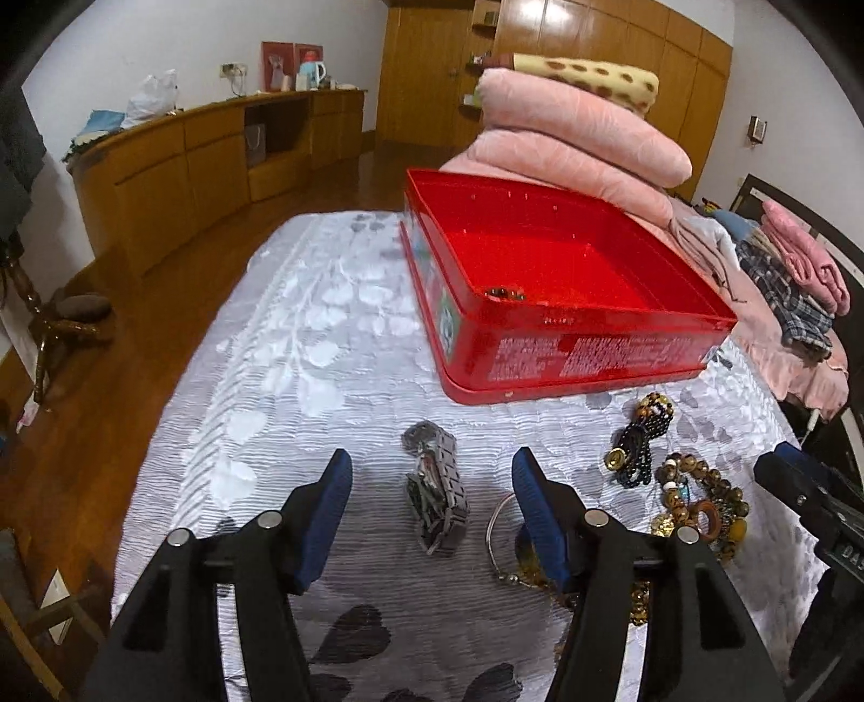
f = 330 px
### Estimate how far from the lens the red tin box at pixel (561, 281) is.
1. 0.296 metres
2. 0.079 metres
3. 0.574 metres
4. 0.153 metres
1.

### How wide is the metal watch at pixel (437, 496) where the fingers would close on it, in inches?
0.9 inches

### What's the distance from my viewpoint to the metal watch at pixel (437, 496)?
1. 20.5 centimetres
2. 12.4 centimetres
2.

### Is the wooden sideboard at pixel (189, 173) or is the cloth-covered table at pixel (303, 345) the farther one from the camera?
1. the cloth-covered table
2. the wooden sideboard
2.

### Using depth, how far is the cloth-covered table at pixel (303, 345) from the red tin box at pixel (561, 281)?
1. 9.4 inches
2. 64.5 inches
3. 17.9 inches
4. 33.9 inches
1.

